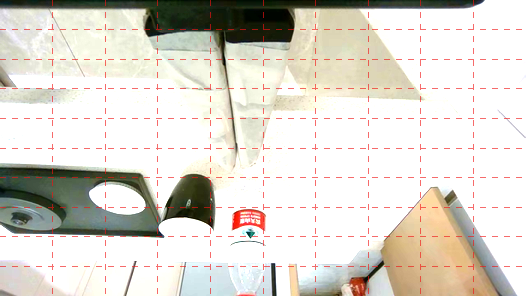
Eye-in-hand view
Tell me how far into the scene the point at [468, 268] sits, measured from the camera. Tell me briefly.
Looks like 157.9 cm.
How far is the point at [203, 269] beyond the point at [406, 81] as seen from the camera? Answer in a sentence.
My estimate is 131.8 cm.
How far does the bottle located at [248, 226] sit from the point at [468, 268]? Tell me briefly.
179.6 cm
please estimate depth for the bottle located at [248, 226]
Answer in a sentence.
It's roughly 44.5 cm from the lens.
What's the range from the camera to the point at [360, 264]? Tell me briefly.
319.1 cm or so.
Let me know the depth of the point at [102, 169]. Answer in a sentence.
It's 48.7 cm away.
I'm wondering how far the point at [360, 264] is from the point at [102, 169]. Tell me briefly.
About 338.5 cm apart.
